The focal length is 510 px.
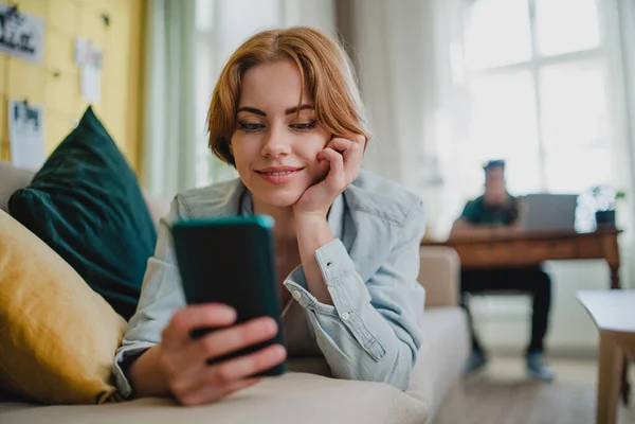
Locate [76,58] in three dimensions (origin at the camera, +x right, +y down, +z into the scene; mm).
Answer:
(-1309, -832, 2781)

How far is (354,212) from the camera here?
0.81 metres

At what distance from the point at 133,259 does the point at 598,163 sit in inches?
105

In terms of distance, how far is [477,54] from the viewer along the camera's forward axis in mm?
3076

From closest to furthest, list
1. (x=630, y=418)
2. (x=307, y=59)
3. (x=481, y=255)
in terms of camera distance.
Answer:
(x=307, y=59)
(x=630, y=418)
(x=481, y=255)

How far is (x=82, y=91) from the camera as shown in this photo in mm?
2801

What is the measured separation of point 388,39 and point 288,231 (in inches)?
98.3

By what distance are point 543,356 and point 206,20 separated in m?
2.74

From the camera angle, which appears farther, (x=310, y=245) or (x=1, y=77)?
(x=1, y=77)

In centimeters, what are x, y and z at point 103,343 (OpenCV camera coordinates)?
(-26, 16, 63)

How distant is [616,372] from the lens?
1052 millimetres

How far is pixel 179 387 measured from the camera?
0.48m

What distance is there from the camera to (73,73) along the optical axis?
9.08 ft

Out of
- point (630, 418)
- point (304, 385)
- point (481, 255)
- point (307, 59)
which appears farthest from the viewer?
point (481, 255)

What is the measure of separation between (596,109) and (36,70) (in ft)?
9.67

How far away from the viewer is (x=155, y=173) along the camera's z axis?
3201 millimetres

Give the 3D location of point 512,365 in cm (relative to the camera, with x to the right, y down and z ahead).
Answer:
(96, 75, 250)

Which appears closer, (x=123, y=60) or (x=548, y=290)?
(x=548, y=290)

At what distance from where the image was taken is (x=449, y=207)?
2.90 metres

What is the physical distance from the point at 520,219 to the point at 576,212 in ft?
0.89

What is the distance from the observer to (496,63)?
9.98 feet

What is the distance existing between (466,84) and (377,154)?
0.64 m
